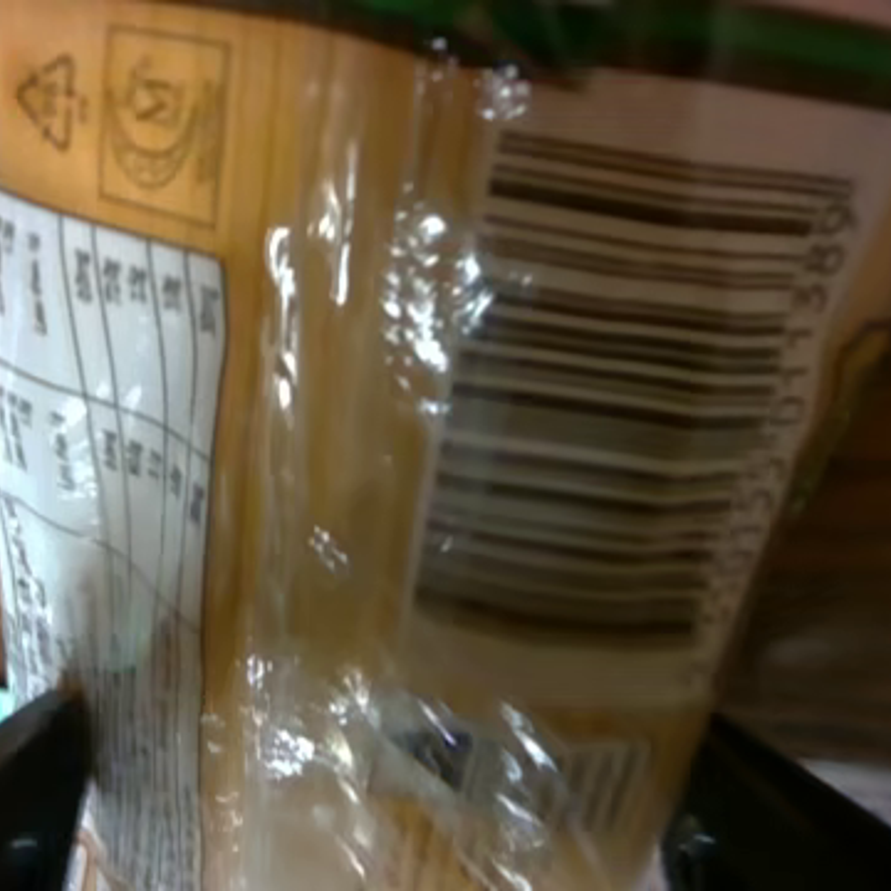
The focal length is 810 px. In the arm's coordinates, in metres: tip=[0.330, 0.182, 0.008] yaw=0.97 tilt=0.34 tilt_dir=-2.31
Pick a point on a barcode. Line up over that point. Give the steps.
Barcode: at (662, 258)
Going straight down, the gripper lands at: (364, 736)
Error right in the image ≈ 0.026 m
Error up in the image ≈ 0.060 m
Image right, in the arm's axes = (cos(yaw), sin(yaw)) = (cos(0.97), sin(0.97)) = (0.565, 0.825)
Image up, in the arm's axes = (-sin(yaw), cos(yaw)) = (-0.825, 0.565)
Move = error right * image right + error up * image up = 0.026 * (0.565, 0.825) + 0.060 * (-0.825, 0.565) = (-0.035, 0.055) m
New position = tip + move = (0.330, 0.182) + (-0.035, 0.055) = (0.295, 0.237) m
Length of the move = sqrt((-0.035)^2 + 0.055^2) = 0.065 m
Lined up before the move (within 0.02 m)? 0.065 >= 0.02, so no
